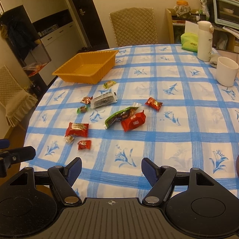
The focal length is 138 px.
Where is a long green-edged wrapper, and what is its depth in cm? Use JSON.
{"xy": [122, 115], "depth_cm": 35.8}
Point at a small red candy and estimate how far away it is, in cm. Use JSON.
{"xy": [84, 144], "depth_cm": 34.4}
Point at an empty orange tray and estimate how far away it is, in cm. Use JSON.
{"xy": [68, 69], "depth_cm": 63.9}
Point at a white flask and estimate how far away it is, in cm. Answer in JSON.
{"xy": [205, 40], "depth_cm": 38.0}
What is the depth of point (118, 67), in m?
0.57
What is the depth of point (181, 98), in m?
0.37
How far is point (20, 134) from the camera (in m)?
1.75
